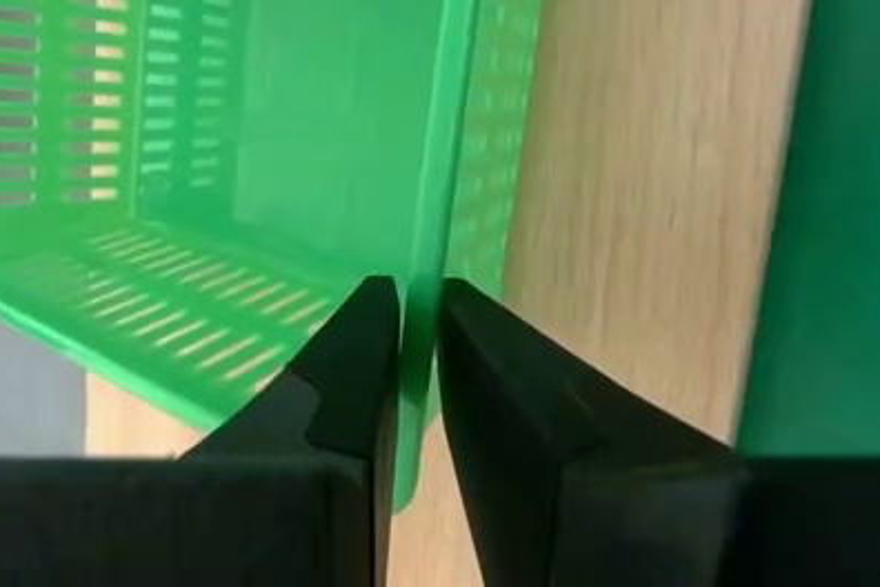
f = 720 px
> fingertips to the shelf board at (656,121), forward component along the gripper's pointing direction only in millimetres?
34 millimetres from the fingertips.
> Estimate the sideways and vertical offset of the shelf board at (656,121) from the gripper's line of sight. Use millimetres.
Adjust 47 millimetres right and 22 millimetres up.
